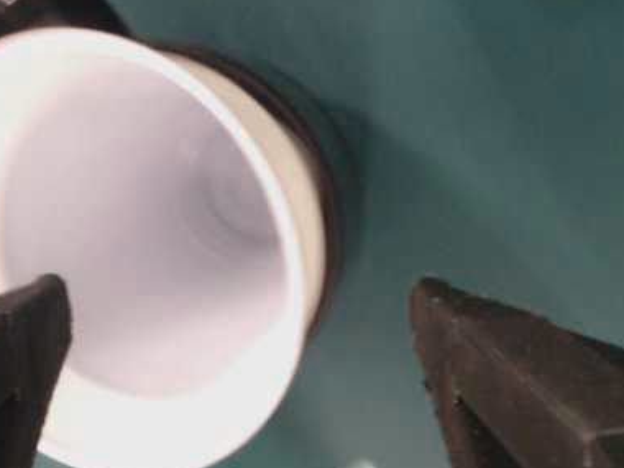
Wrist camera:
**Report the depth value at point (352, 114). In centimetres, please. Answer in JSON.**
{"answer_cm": 26.6}

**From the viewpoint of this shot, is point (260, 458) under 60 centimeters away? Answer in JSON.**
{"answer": true}

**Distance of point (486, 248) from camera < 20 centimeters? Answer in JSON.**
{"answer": false}

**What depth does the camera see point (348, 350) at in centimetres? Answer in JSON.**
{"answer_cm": 27.4}

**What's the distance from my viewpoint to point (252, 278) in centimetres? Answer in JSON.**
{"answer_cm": 24.6}

